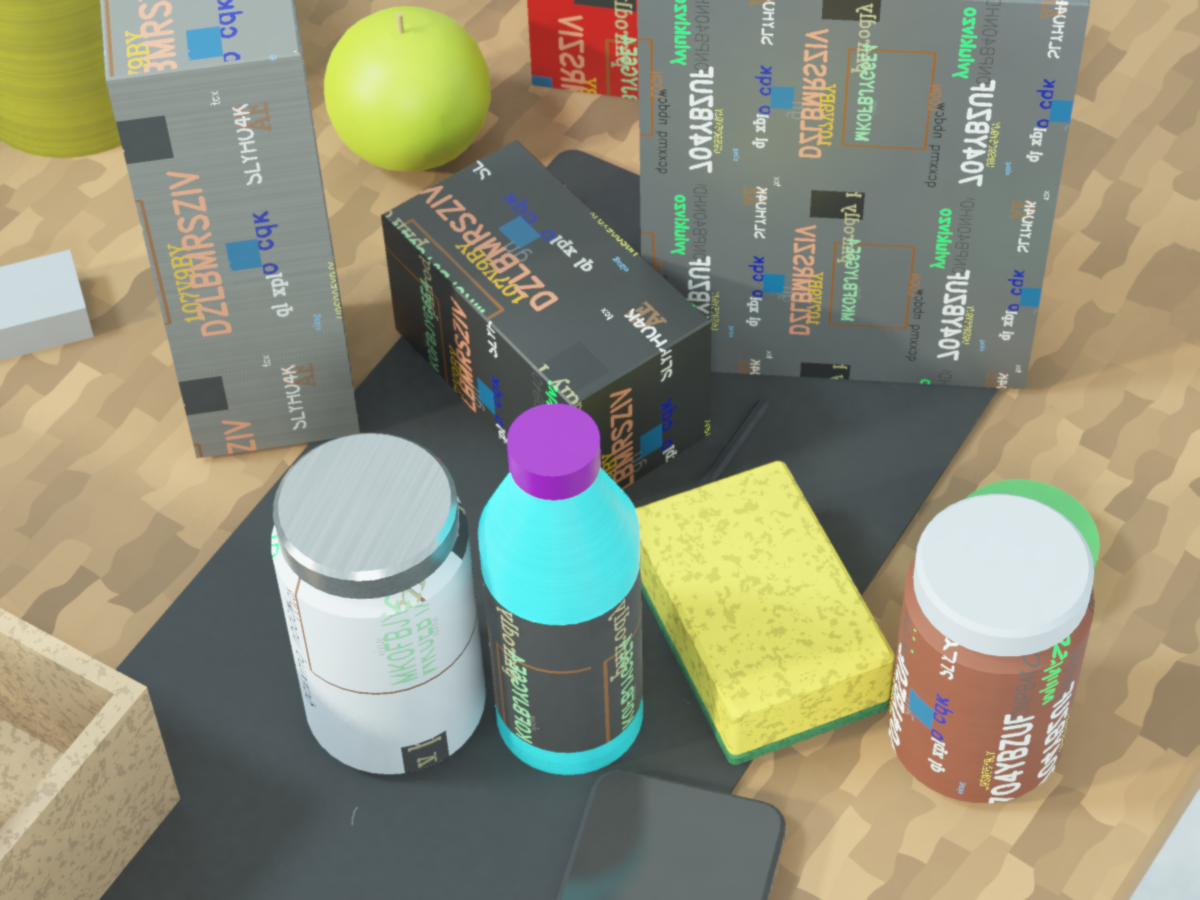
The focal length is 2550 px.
> What's the camera depth reading for the bottle at [562, 597]? Tell me briefly.
That's 84.7 cm.
> Using depth, how far is pixel [667, 403] from the box at [233, 216]? Tell me briefly.
Looks like 18.6 cm.
> At what distance from the camera does the jar at [990, 647] appear? Tell me briefly.
About 84.7 cm from the camera.
> In terms of depth, which comes first from the camera: pixel [703, 423] or pixel [296, 473]? Tell me briefly.
pixel [296, 473]
> Camera distance of the box at [233, 216]? Tell me briefly.
Close to 92.6 cm.
> Is it the case that pixel [413, 638] is closer to the camera than pixel [782, 461]?
yes
